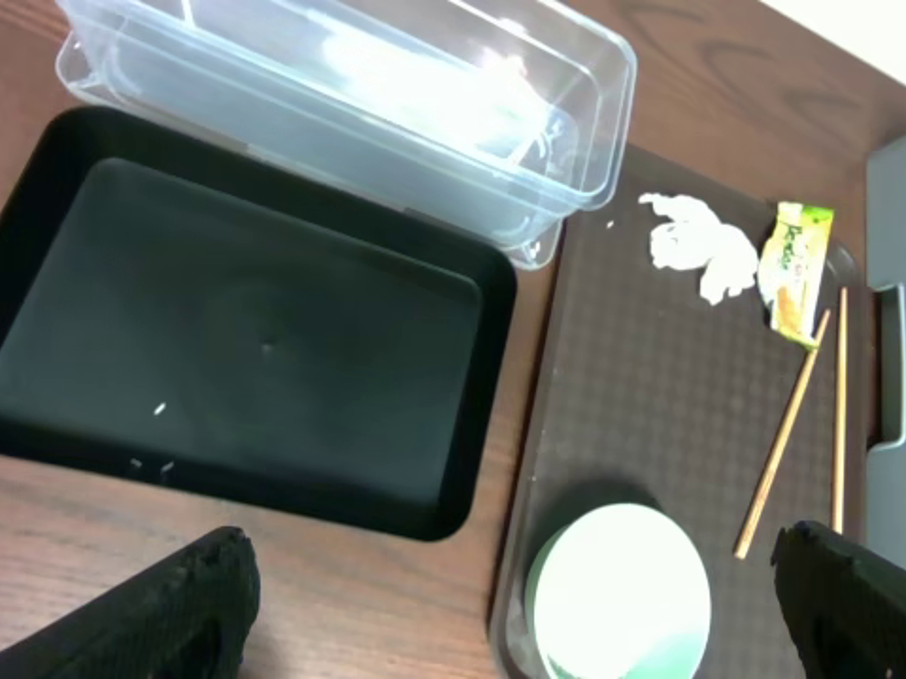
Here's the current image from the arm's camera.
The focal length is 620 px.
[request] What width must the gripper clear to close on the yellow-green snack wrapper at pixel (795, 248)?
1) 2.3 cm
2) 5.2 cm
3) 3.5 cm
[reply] 2)
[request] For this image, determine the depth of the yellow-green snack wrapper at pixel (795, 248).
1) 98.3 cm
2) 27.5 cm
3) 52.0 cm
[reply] 3)
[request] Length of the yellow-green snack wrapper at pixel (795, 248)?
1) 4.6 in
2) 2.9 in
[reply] 1)
